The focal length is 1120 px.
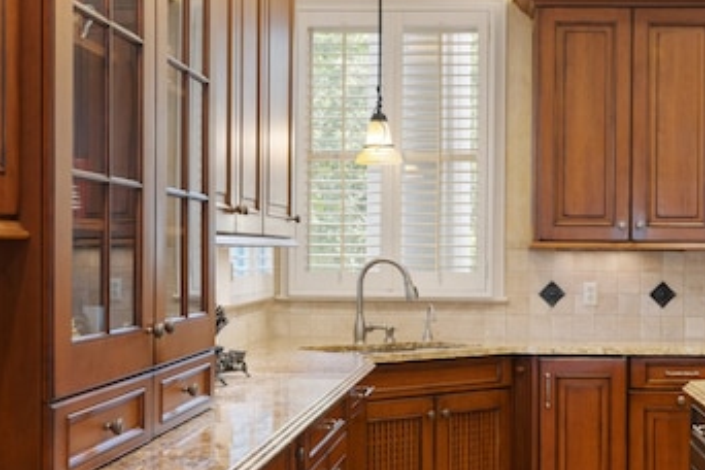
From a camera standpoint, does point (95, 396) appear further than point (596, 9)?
No

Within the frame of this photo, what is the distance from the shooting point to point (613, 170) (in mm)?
4770

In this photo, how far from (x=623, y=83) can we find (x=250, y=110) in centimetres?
191

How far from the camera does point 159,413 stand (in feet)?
7.87

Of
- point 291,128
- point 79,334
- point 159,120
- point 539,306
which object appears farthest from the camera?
point 539,306

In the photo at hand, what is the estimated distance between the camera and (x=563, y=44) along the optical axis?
4808 millimetres

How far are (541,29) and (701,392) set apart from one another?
2212 millimetres

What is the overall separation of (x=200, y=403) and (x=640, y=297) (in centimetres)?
294

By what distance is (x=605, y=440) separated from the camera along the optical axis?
4.57m

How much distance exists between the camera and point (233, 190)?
3372 millimetres

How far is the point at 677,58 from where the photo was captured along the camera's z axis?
4.75m

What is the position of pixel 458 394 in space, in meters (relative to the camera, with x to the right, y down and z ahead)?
(0.43, 0.65, 4.51)

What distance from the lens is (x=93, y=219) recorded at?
2029 mm

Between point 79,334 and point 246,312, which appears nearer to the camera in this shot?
point 79,334

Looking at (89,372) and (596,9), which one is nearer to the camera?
(89,372)

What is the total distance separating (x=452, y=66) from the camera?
5.19 m

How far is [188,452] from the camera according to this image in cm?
222

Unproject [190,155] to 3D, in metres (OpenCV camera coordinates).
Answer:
(-0.38, -0.19, 2.69)

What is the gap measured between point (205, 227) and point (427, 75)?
2.64m

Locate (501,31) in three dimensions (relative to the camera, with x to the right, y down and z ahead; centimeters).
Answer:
(69, -94, 516)

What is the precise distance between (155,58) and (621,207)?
288 centimetres

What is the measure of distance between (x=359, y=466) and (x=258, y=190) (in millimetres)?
1028

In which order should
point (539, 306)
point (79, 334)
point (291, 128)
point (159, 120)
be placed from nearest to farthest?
point (79, 334)
point (159, 120)
point (291, 128)
point (539, 306)
